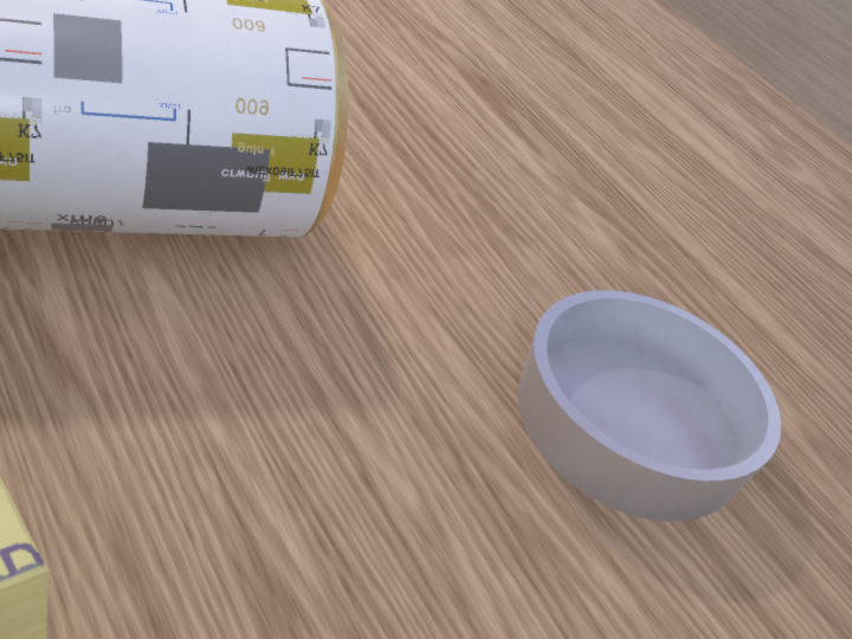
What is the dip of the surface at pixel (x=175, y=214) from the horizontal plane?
69°
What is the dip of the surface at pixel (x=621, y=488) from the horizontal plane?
84°
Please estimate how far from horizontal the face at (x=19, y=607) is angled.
90°
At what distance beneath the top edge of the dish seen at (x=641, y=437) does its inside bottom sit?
16 mm
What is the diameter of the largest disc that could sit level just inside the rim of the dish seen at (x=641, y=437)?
67 mm
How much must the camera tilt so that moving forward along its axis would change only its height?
51°
